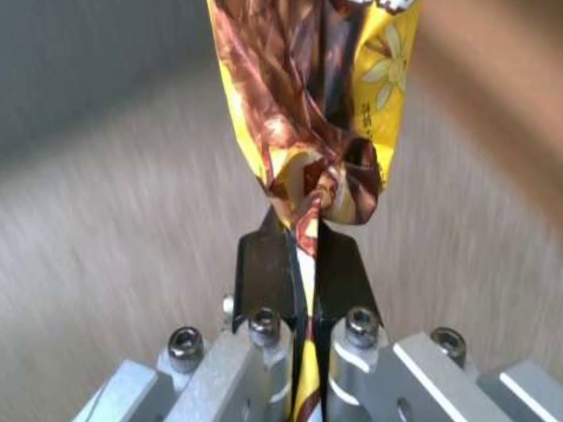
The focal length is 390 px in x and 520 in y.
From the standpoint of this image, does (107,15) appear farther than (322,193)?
Yes

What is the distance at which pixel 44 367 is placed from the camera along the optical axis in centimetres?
34.6

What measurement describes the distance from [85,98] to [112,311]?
0.637 feet

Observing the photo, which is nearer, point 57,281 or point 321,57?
point 321,57

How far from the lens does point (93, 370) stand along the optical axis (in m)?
0.35

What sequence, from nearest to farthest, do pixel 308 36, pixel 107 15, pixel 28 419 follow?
1. pixel 308 36
2. pixel 28 419
3. pixel 107 15

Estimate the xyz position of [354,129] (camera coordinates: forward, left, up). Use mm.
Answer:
(130, -24, 20)

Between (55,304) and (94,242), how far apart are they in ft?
0.21

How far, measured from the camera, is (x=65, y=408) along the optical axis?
332 mm

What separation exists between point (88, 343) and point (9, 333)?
0.271 ft

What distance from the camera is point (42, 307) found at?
0.38 m

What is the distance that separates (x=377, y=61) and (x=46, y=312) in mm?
381

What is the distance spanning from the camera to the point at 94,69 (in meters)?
0.43

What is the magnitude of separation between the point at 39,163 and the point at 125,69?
141mm

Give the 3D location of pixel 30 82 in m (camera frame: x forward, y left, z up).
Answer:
(0.395, 0.266, 0.103)

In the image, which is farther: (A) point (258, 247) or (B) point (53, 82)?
(B) point (53, 82)

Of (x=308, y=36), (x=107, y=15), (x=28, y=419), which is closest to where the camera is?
(x=308, y=36)

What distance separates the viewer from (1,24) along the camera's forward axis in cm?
35.3

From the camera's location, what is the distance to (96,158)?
0.47 m

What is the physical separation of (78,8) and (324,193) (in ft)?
1.22

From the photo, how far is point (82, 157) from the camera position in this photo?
0.47 meters

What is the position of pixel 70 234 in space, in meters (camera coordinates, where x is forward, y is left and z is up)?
(0.419, 0.237, -0.019)

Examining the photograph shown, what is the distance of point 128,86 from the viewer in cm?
46.5
